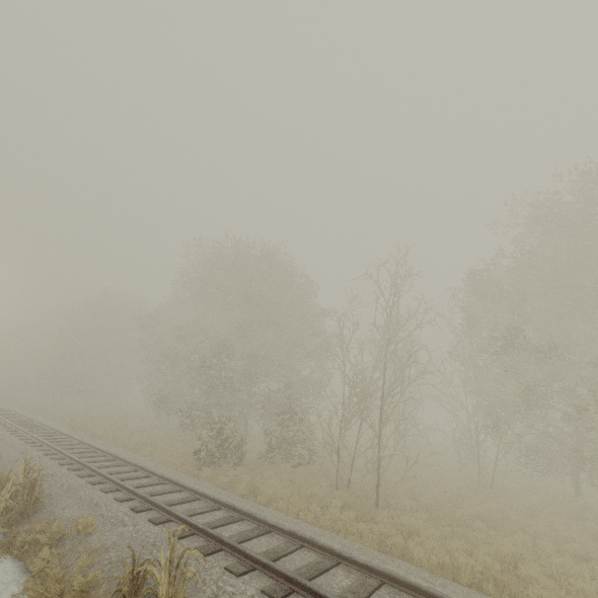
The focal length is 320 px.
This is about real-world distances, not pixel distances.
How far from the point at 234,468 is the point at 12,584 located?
9491 millimetres

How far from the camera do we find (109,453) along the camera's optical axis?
1382 centimetres

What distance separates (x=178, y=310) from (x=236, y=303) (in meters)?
16.4

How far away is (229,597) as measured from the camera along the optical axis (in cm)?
539

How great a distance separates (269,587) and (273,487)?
6677 mm

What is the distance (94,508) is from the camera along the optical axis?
867cm

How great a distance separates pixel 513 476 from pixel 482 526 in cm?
1138

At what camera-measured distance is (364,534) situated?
951 centimetres

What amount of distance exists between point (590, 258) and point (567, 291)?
1784 millimetres

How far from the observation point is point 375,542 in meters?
8.89

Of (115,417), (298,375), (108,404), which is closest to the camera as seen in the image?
(298,375)

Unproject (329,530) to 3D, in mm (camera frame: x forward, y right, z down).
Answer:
(9845, 933, 7184)

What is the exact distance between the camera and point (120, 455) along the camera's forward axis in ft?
44.1

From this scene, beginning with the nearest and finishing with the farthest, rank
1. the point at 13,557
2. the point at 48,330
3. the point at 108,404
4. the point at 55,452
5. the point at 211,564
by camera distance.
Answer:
the point at 211,564
the point at 13,557
the point at 55,452
the point at 108,404
the point at 48,330

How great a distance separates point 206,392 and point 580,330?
23.7 meters

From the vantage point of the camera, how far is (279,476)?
14.9 m

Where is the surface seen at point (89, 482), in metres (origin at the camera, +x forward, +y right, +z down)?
(10.23, -6.75, 5.95)

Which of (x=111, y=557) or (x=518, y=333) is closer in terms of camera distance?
(x=111, y=557)

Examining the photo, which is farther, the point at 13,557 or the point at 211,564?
the point at 13,557

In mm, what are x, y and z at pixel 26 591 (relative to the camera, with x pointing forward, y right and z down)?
(5992, -5195, 5587)

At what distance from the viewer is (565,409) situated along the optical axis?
1363 cm

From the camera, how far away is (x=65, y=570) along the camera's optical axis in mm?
6400

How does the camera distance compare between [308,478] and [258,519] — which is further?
[308,478]
